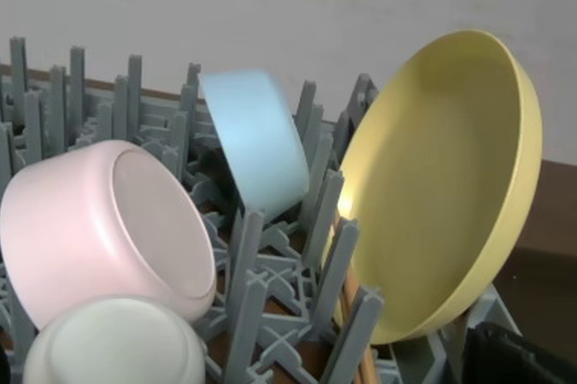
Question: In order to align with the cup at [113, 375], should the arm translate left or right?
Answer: left

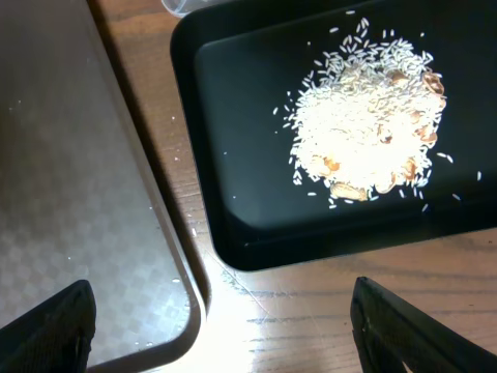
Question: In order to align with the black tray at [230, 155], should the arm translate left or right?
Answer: right

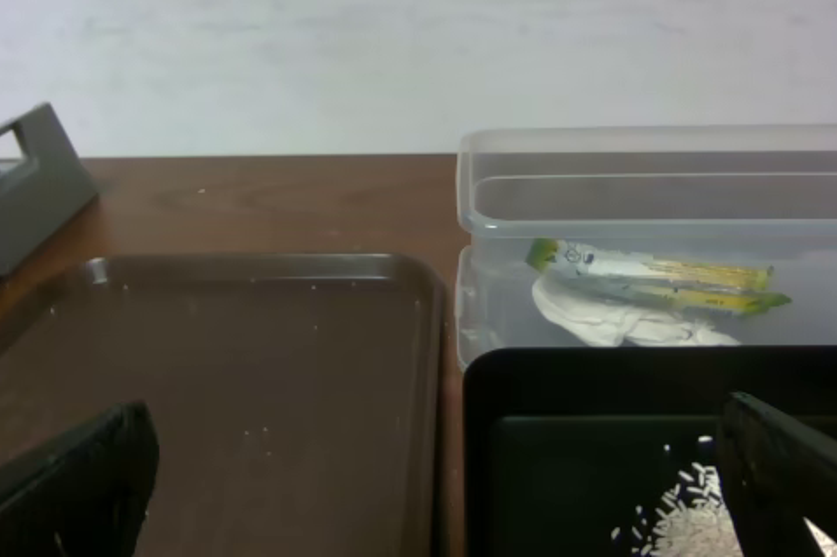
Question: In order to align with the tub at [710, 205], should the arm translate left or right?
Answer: right

